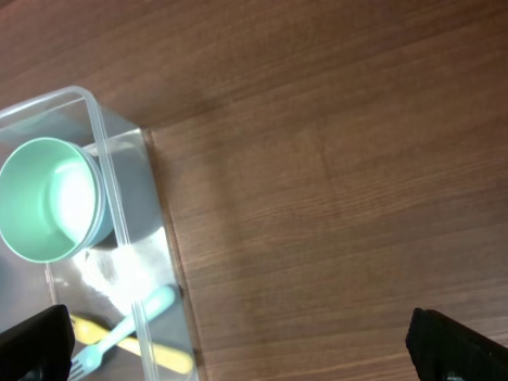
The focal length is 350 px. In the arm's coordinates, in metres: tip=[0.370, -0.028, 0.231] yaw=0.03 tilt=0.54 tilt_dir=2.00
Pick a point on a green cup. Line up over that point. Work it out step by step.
Green cup: at (53, 221)
Where the gripper would land: (309, 248)
Offset right in the picture ≈ -0.272 m
Offset up in the picture ≈ 0.022 m
Picture right, in the arm's axes = (cos(yaw), sin(yaw)) = (cos(0.03), sin(0.03)) = (1.000, 0.030)
Picture up, in the arm's axes = (-sin(yaw), cos(yaw)) = (-0.030, 1.000)
Move = offset right × picture right + offset up × picture up = -0.272 × (1.000, 0.030) + 0.022 × (-0.030, 1.000) = (-0.273, 0.014) m
Target = tip + move = (0.370, -0.028) + (-0.273, 0.014) = (0.097, -0.014) m
Length of the move = √((-0.273)² + 0.014²) = 0.273 m
Lined up before moving (within 0.02 m)? 0.273 ≥ 0.02, so no
